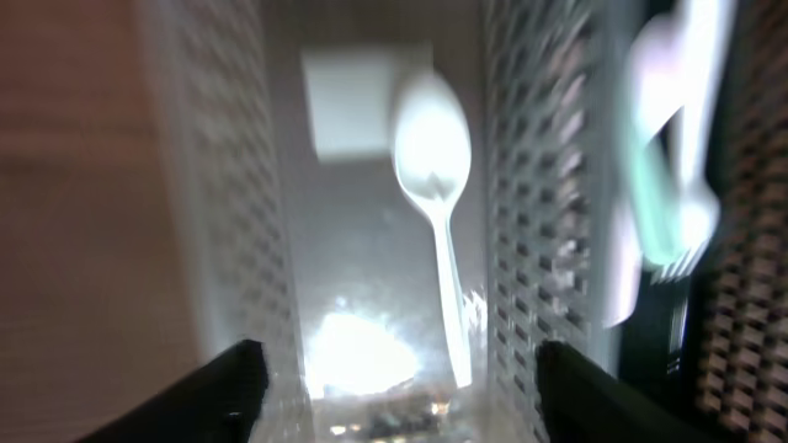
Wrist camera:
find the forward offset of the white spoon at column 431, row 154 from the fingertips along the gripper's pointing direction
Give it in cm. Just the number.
12.5
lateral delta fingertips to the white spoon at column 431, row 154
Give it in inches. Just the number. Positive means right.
0.7
